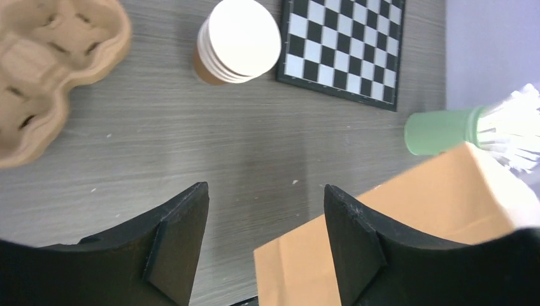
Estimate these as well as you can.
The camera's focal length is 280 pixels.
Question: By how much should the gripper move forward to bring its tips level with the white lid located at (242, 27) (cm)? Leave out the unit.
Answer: 22.7

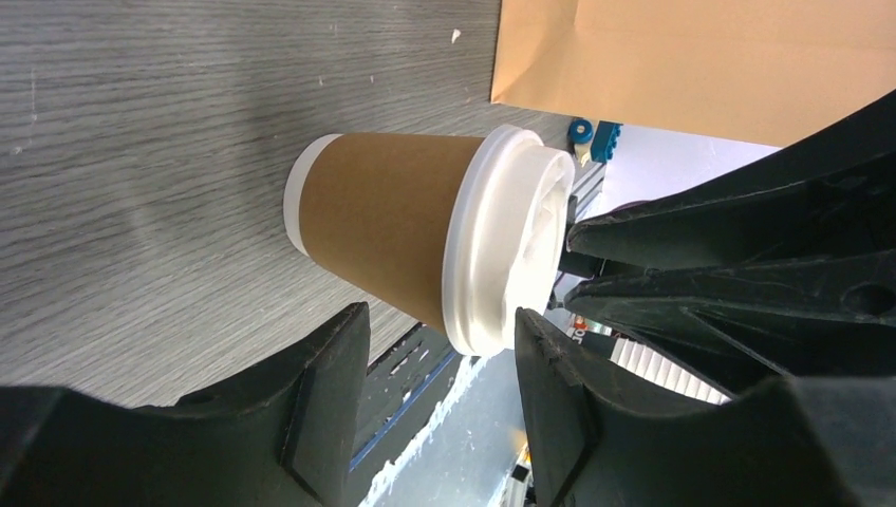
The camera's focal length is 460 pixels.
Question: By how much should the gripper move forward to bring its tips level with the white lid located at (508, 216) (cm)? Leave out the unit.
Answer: 1.9

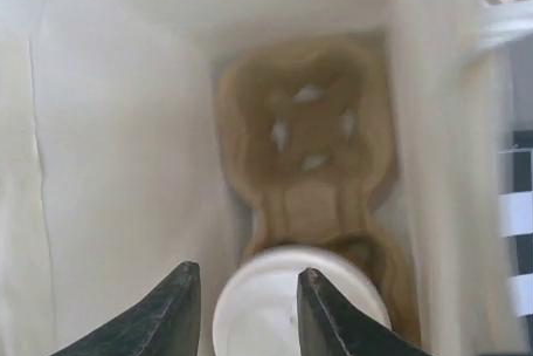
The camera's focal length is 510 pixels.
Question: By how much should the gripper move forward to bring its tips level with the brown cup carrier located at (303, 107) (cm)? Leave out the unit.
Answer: 15.1

